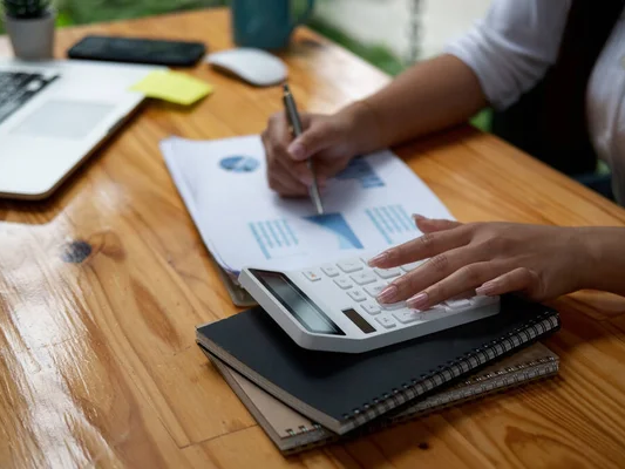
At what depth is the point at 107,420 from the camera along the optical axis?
1.95ft

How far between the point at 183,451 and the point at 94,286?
24cm

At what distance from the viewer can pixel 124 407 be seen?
607 mm

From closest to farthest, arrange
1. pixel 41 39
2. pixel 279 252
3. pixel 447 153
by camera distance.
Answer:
pixel 279 252 < pixel 447 153 < pixel 41 39

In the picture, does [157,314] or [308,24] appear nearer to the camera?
[157,314]

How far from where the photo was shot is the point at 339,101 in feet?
3.80

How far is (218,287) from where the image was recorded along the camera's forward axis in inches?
29.7

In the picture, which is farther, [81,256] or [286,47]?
[286,47]

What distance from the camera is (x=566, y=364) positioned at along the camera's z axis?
0.66 metres

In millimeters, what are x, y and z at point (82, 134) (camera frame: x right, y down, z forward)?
(-289, -126, 1019)

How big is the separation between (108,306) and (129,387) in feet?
0.39

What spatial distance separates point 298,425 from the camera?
0.57 meters

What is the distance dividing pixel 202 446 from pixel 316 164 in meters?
0.46

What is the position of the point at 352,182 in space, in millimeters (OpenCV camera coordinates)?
(47, -61, 950)

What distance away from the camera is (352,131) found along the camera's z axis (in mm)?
987

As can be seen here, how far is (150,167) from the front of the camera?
3.21ft

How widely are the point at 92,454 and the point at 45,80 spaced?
0.73m

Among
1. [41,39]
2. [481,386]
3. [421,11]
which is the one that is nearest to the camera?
[481,386]

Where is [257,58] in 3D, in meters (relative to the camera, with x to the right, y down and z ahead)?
(-0.09, -0.27, 1.25)

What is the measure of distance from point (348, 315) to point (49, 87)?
686 millimetres

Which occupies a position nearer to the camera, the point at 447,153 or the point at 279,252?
the point at 279,252

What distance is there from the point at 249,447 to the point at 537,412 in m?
0.22

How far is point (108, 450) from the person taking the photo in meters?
0.57
